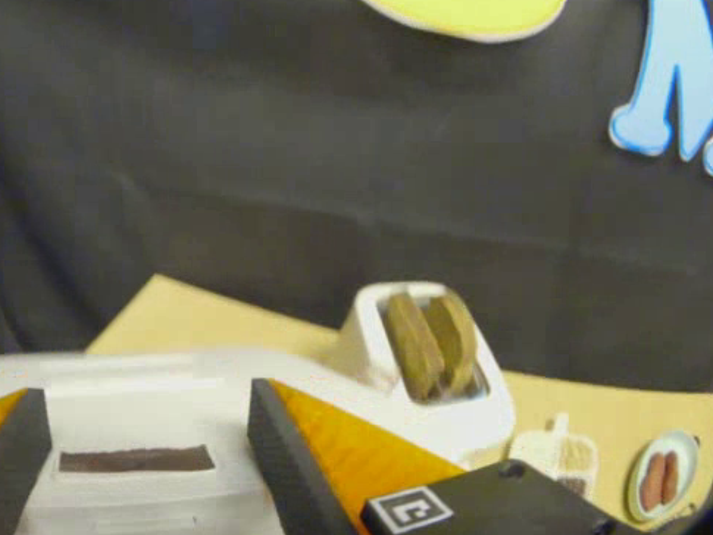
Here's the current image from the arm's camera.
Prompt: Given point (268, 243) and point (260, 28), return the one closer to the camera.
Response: point (260, 28)

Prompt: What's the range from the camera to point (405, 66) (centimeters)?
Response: 40.2 cm

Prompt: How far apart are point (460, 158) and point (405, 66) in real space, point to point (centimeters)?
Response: 11.3 cm

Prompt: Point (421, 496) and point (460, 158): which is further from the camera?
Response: point (460, 158)

